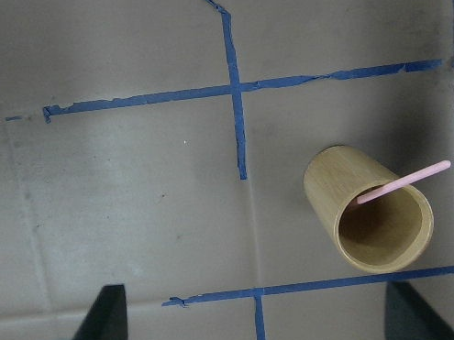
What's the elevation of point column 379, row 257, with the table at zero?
Its height is 11.1 cm.
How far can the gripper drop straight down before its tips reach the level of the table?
The drop is 30.5 cm.
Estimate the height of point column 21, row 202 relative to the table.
Its height is 0.0 cm.
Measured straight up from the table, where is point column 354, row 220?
It's 2.9 cm up.
